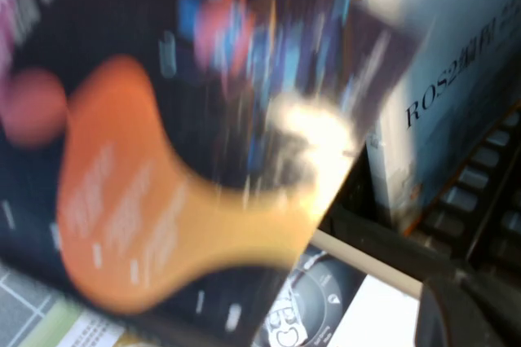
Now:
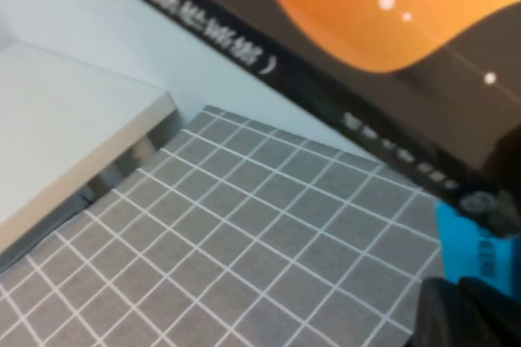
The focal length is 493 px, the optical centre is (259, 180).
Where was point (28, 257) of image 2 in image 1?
out of view
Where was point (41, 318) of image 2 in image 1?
out of view
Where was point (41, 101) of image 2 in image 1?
out of view
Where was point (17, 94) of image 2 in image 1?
out of view
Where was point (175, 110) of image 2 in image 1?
out of view
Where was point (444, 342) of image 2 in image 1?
on the gripper
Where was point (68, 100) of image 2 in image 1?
out of view
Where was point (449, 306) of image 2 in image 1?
on the gripper
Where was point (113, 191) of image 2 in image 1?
out of view
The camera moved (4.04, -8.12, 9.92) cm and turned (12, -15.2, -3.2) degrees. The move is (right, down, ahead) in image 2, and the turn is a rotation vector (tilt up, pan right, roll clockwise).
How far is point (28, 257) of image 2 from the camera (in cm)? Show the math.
Match in image 1: out of view, so can't triangulate
Estimated depth ≈ 55.4 cm
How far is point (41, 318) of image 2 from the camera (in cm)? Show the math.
Match in image 1: out of view, so can't triangulate
Estimated depth ≈ 48.5 cm
